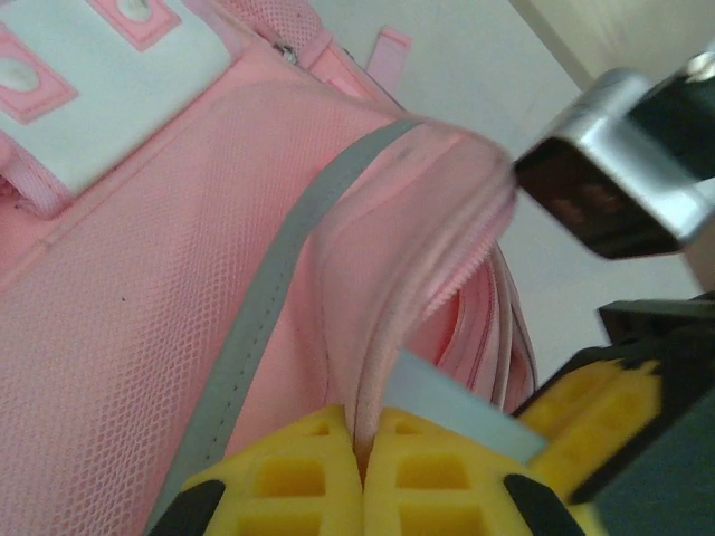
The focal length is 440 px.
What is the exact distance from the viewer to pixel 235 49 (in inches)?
8.17

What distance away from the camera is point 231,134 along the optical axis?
7.50 inches

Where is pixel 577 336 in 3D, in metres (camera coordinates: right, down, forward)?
(0.175, 0.057, 0.350)

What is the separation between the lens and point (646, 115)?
9.4 cm

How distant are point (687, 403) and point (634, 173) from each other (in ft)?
0.164

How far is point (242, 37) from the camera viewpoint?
8.52 inches

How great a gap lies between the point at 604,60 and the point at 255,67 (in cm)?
43.4

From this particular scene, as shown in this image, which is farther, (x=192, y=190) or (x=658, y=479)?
(x=192, y=190)

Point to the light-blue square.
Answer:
(458,408)

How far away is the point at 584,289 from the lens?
0.371 m

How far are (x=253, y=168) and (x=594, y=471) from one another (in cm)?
15.7

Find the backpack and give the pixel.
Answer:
[146,336]

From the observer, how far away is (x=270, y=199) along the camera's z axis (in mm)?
181

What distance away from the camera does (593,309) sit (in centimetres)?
36.9

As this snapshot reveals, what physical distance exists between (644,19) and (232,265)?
0.492 metres

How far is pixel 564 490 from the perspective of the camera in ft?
0.294

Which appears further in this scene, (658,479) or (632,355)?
(632,355)

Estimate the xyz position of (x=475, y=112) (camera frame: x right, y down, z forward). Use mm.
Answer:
(101, -133, 379)

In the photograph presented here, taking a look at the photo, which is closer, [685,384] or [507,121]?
[685,384]
